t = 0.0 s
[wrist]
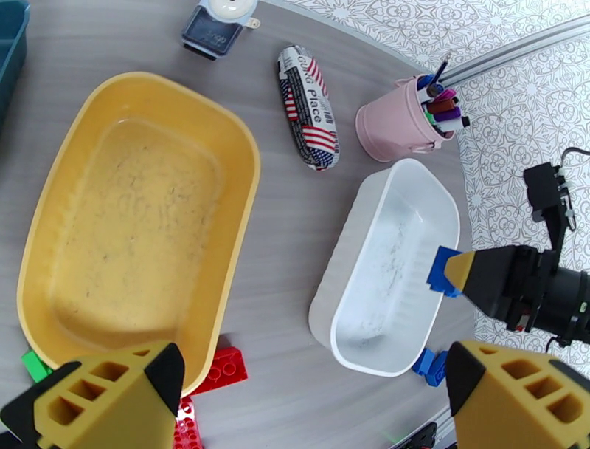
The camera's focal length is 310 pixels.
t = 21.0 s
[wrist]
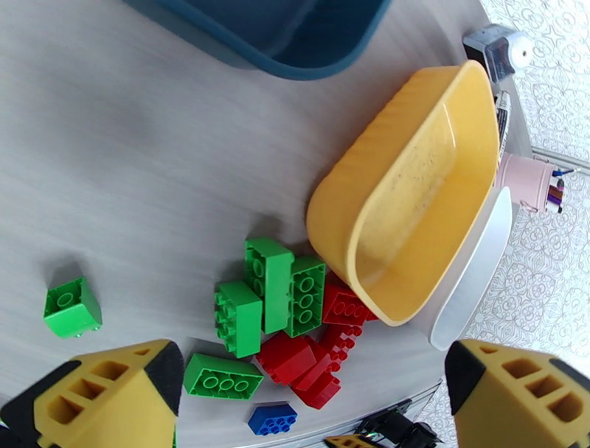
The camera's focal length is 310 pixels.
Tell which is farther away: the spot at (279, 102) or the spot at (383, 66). The spot at (383, 66)
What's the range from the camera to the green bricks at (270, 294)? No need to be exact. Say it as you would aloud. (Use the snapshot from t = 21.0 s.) Two hundred four millimetres
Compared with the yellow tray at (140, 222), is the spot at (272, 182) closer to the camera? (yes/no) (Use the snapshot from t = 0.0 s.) No
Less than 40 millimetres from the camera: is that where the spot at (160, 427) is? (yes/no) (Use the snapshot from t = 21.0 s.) No
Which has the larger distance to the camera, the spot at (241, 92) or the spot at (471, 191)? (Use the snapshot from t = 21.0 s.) The spot at (471, 191)
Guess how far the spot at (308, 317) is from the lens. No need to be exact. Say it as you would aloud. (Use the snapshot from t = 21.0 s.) Two hundred fifty millimetres
